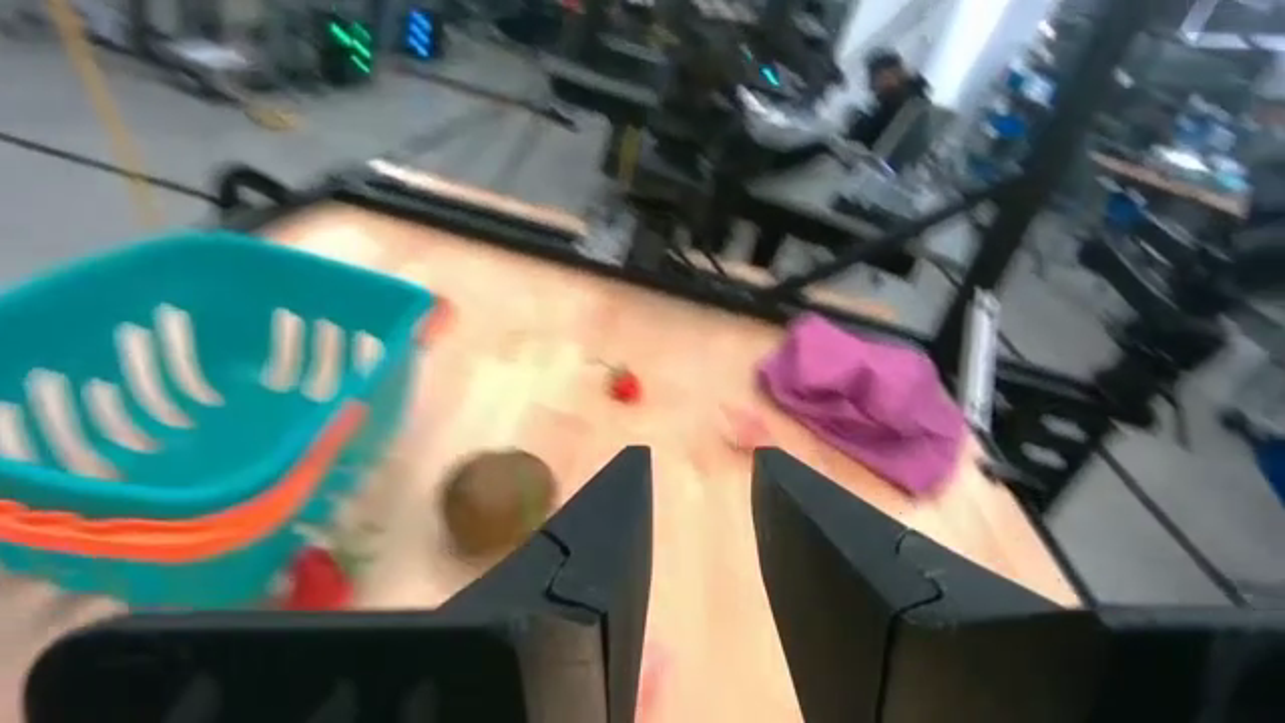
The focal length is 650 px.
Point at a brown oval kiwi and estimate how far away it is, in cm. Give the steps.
Pixel: (496, 491)
Opposite edges: (445, 509), (552, 494)
Size in the image = √((552 - 445)² + (509 - 494)²) = 108 px
True size ≈ 5.8 cm
Distance = focal length · true size / size in the image = 650 · 5.8 / 108 = 34.9 cm
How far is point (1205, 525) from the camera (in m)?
2.17
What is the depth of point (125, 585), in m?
0.26
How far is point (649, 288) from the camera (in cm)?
73.9
